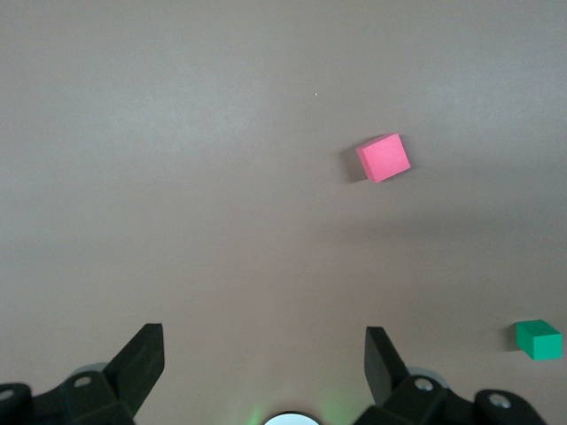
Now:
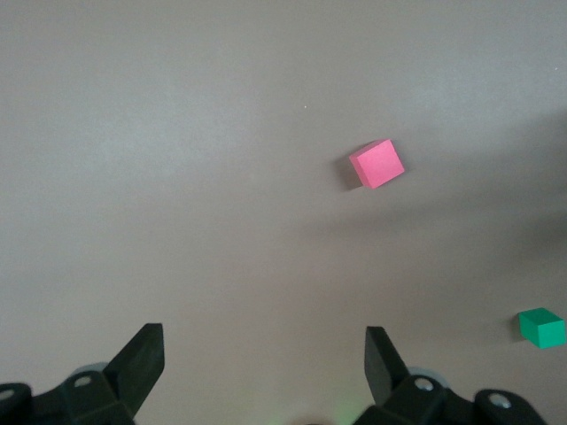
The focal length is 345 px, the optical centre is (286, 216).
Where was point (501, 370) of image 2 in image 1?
[492, 378]
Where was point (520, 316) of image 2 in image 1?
[517, 326]
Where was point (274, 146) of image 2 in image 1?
[281, 131]
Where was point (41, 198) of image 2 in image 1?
[50, 165]
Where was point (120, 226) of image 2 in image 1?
[124, 198]
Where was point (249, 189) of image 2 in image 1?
[253, 173]
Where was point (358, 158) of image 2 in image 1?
[364, 151]
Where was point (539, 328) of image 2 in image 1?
[536, 339]
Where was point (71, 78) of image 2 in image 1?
[87, 48]
